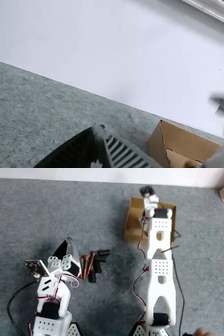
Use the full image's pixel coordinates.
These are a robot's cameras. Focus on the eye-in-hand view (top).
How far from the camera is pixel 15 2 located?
42.2 centimetres

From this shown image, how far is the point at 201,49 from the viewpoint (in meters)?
0.493

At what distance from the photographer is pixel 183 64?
0.504 metres

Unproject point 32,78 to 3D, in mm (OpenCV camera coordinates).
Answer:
(-158, -11, 450)

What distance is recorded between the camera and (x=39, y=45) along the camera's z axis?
17.95 inches

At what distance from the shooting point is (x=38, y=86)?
43.5 centimetres

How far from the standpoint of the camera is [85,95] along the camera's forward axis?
1.573 feet

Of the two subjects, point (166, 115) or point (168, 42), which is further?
point (166, 115)

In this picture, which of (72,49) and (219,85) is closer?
(72,49)

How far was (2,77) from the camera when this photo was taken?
1.343 ft

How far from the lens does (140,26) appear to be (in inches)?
18.12

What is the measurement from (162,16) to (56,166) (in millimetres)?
418

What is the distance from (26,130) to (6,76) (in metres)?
0.148

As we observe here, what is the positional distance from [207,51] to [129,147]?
0.447 m

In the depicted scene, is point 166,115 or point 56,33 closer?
point 56,33

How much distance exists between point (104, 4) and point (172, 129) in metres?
0.267

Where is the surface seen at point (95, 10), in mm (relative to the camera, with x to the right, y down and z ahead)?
(-31, -140, 440)
